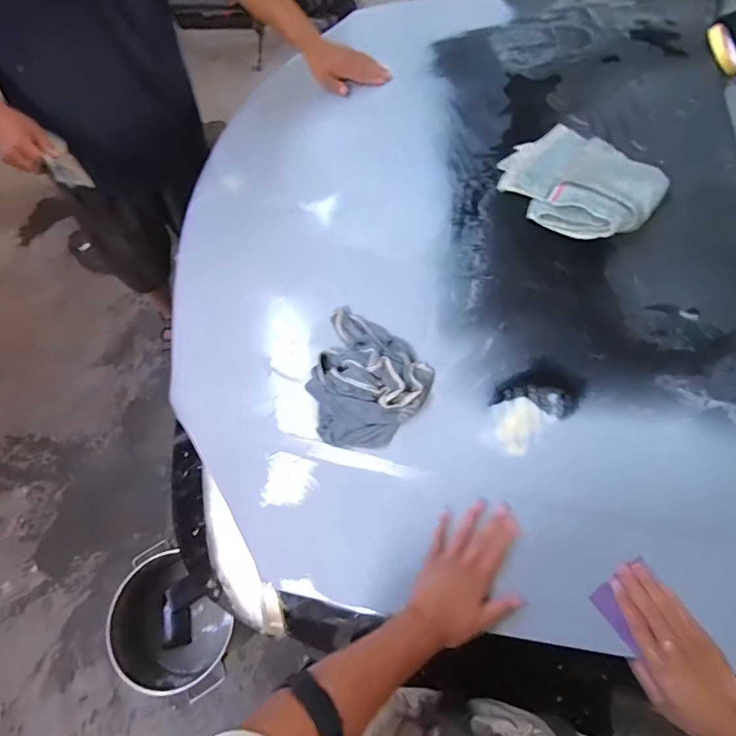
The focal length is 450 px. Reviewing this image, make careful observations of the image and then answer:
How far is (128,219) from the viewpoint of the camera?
107.0 cm

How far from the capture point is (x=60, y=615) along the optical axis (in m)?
1.362

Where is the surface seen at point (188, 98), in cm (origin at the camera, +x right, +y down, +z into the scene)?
(-41.2, -62.0, 103.9)

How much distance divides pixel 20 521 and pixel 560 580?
1.657 metres

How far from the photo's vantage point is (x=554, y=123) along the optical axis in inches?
32.25

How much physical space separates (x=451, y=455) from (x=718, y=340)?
0.402 meters

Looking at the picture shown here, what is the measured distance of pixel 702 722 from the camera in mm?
466

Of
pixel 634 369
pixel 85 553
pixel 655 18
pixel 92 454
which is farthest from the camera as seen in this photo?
pixel 92 454

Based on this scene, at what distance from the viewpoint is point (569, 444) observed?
0.607m

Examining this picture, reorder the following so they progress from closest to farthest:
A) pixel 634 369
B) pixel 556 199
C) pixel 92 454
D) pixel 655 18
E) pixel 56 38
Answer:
1. pixel 634 369
2. pixel 556 199
3. pixel 56 38
4. pixel 655 18
5. pixel 92 454

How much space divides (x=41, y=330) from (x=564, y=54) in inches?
73.59

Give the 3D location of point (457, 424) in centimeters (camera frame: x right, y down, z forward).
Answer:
(12.3, 7.7, 62.3)

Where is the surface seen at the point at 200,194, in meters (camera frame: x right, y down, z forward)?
(-0.330, -0.340, 0.887)

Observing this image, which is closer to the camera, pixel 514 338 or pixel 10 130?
pixel 514 338

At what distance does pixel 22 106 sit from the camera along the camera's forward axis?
0.897 meters

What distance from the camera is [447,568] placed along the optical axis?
1.778 ft

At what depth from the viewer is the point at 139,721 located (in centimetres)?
129.6

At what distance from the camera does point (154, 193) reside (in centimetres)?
106.9

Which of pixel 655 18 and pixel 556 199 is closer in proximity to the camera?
pixel 556 199

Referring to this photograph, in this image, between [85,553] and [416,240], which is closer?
[416,240]

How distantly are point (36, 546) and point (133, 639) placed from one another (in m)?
0.586

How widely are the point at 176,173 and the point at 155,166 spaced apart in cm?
5.0

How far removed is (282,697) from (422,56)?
1.393 meters
